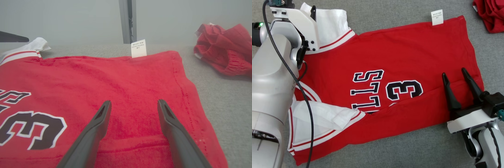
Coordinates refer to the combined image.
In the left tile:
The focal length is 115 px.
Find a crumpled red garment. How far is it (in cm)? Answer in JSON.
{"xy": [237, 51], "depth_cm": 15.5}
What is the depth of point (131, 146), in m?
0.095
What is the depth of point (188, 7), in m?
0.456
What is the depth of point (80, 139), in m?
0.069
